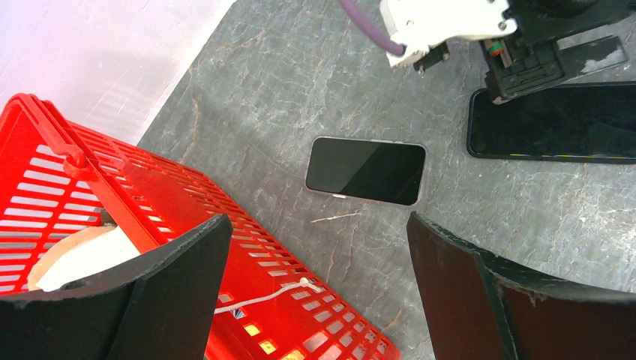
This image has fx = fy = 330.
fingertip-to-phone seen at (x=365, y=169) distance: 251mm
